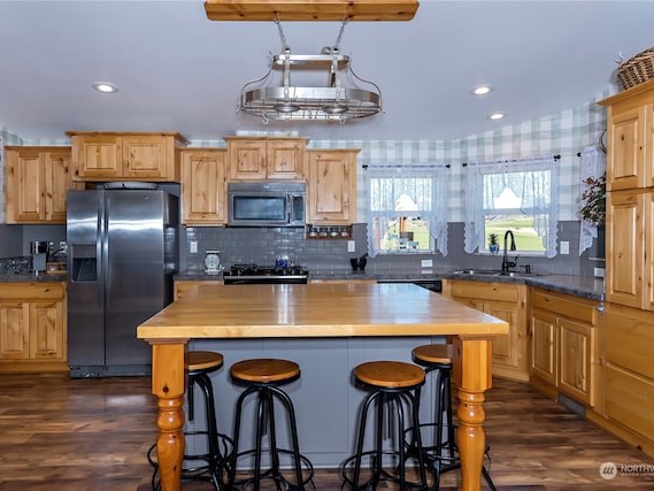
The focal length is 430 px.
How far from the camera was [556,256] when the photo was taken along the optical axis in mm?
4044

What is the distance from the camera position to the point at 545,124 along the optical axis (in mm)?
4059

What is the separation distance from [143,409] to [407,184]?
334 cm

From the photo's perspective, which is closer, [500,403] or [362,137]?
[500,403]

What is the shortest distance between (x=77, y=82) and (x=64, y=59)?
37 cm

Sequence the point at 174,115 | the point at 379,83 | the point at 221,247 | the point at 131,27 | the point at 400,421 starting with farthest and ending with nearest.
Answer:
the point at 221,247, the point at 174,115, the point at 379,83, the point at 131,27, the point at 400,421

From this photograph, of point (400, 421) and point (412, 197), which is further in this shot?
point (412, 197)

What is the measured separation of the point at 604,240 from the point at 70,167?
16.0 feet

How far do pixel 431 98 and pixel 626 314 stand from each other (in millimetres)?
2011

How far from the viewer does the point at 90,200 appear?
3804 millimetres

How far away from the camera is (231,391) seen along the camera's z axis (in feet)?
7.53

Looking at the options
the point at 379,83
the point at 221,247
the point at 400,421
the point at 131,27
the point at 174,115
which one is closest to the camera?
the point at 400,421

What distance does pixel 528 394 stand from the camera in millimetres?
3408

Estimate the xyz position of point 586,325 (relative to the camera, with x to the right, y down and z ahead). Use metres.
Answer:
(1.71, 0.53, 2.91)

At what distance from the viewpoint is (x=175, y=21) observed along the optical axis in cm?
220

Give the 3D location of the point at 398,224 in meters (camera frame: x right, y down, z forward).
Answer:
(0.79, -0.23, 4.84)

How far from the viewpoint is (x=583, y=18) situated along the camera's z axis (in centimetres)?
229

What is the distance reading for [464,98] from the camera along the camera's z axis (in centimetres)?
344

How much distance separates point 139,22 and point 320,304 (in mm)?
1710

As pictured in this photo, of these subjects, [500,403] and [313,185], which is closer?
[500,403]

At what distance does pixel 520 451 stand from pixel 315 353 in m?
1.33

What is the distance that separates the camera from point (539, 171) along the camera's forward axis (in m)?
4.15

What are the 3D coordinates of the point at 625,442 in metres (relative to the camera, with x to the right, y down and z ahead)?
(1.78, 1.17, 2.63)
